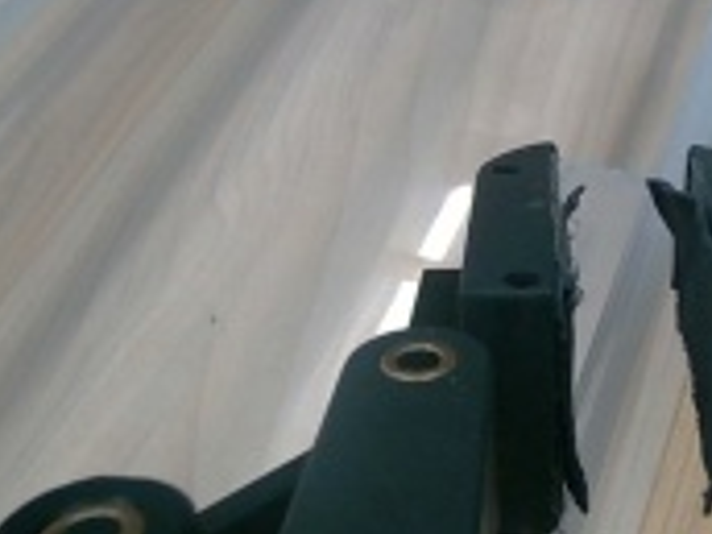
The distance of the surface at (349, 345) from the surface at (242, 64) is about 11 cm.
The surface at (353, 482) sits 6 cm from the camera.
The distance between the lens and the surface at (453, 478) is 6 cm.
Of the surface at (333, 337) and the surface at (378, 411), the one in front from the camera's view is the surface at (378, 411).
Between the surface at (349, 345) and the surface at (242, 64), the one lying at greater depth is the surface at (242, 64).
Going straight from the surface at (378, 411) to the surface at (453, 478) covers 1 cm.
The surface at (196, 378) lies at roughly 23 cm from the camera.
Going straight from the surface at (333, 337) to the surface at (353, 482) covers 16 cm.
